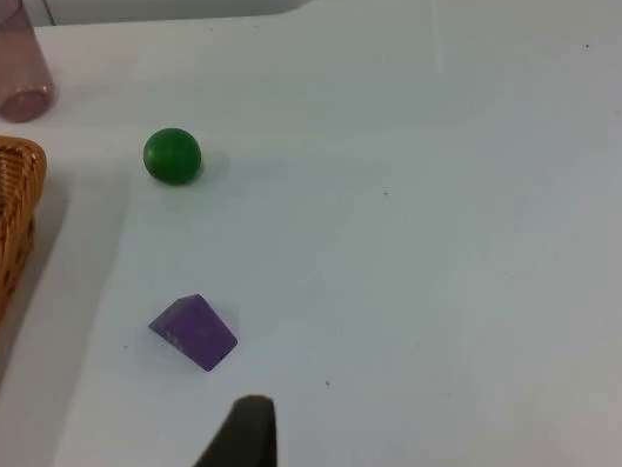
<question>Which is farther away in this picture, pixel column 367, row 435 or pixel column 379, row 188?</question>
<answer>Pixel column 379, row 188</answer>
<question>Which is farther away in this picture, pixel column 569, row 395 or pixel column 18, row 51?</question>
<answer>Pixel column 18, row 51</answer>
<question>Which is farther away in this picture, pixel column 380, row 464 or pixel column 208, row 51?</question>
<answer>Pixel column 208, row 51</answer>
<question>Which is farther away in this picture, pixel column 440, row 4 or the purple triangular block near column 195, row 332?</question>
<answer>Pixel column 440, row 4</answer>
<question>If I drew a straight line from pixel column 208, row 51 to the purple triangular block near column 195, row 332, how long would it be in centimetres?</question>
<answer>34.0 cm</answer>
